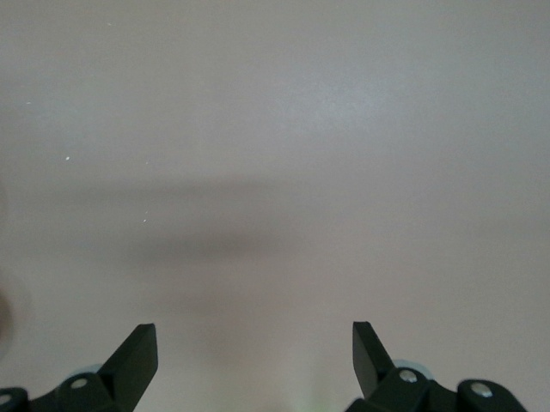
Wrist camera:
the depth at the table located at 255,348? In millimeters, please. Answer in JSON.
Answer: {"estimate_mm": 609}
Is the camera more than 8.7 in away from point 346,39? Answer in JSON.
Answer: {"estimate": true}
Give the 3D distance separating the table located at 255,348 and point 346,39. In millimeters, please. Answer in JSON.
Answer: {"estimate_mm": 544}
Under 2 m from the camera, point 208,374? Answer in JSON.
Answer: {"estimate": true}
